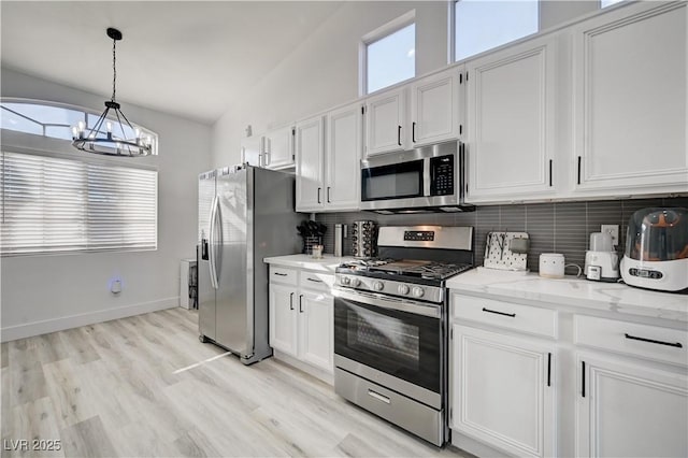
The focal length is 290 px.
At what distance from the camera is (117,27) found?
2.72 meters

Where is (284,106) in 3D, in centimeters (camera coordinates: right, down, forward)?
(-75, -154, 368)

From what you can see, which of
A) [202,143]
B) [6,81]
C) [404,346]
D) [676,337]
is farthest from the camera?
[202,143]

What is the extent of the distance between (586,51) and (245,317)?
3030mm

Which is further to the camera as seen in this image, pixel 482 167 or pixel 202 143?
pixel 202 143

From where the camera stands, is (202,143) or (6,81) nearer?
(6,81)

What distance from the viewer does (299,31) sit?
127 inches

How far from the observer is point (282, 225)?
9.62 ft

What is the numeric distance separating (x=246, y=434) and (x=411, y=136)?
228 cm

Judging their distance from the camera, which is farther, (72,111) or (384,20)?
(72,111)

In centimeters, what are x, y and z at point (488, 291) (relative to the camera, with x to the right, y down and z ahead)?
(75, 33, 151)

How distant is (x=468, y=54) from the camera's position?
7.47 ft

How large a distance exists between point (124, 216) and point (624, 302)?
509 centimetres

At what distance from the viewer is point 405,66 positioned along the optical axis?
8.77 ft

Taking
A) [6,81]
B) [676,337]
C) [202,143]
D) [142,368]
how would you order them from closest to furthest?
[676,337] < [142,368] < [6,81] < [202,143]

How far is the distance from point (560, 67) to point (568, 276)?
1198 mm

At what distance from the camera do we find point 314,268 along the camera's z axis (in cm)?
235

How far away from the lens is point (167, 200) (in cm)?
445

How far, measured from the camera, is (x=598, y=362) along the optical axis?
1254 millimetres

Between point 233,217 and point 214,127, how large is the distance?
2.93 metres

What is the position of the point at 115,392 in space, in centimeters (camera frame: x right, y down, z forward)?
(-174, 125, 222)

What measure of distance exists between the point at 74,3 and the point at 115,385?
3.15 m

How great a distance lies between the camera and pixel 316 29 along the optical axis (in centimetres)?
326
